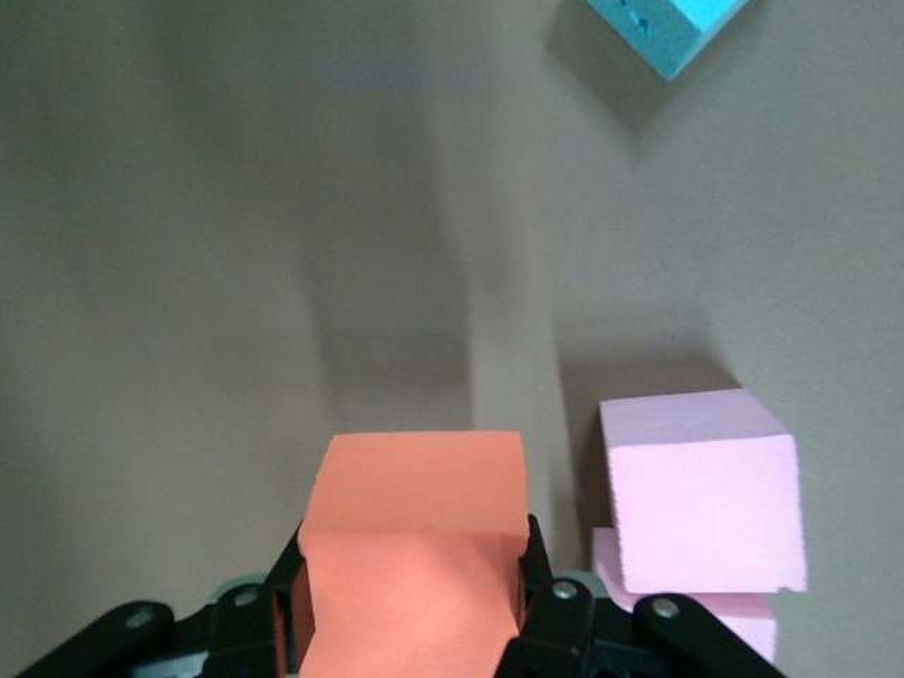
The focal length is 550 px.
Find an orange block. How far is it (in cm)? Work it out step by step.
Location: (413, 536)
Endpoints: (304, 555), (521, 555)
Size in the image = 521 - 304 = 217 px
Actual size ≈ 5.2 cm
Distance = focal length · actual size / size in the image = 550 · 5.2 / 217 = 13.2 cm
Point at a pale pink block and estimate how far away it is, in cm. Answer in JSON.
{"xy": [701, 462], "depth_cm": 19.0}
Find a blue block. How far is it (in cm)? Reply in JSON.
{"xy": [667, 31], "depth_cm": 18.9}
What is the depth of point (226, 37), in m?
0.255
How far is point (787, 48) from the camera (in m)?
0.216
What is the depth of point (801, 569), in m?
0.190
